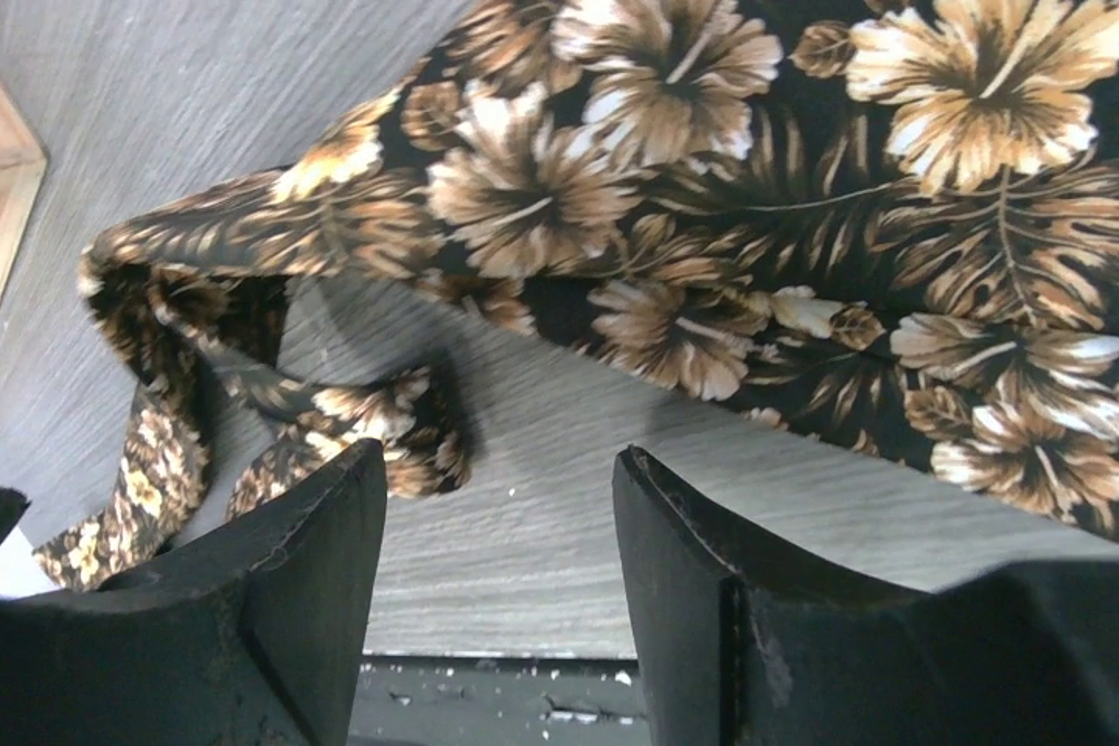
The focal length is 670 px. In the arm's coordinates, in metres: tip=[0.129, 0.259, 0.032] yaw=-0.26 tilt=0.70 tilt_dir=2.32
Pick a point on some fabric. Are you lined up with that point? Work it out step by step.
Fabric: at (815, 202)
Where the gripper would land if lowered straight down: (552, 417)
Offset right in the image ≈ 0.052 m
Offset up in the image ≈ 0.066 m
Image right, in the arm's axes = (cos(yaw), sin(yaw)) = (cos(-0.26), sin(-0.26)) = (0.966, -0.257)
Image up, in the arm's axes = (-sin(yaw), cos(yaw)) = (0.257, 0.966)
Move = offset right × image right + offset up × image up = 0.052 × (0.966, -0.257) + 0.066 × (0.257, 0.966) = (0.067, 0.050) m
Goal = tip + move = (0.129, 0.259) + (0.067, 0.050) = (0.196, 0.309) m
Distance to move = √(0.067² + 0.050²) = 0.084 m
Lined up (within 0.02 m)? 0.084 ≥ 0.02, so no
